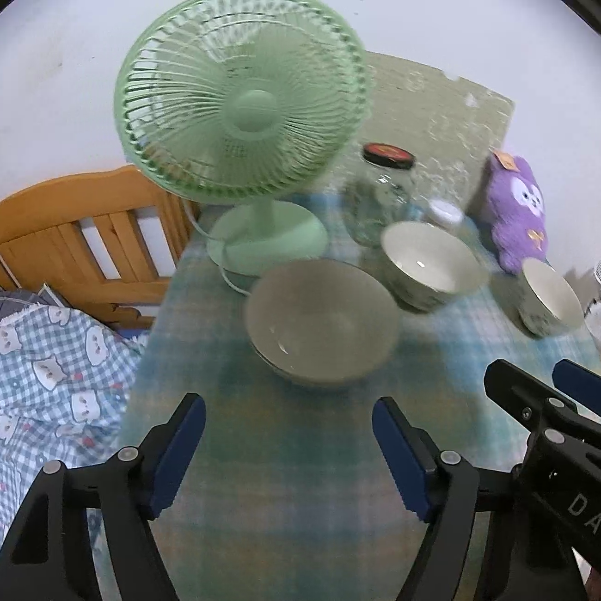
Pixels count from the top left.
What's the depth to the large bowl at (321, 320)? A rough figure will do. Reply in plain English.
257 mm, roughly.
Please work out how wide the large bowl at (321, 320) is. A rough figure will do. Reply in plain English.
Around 123 mm across.
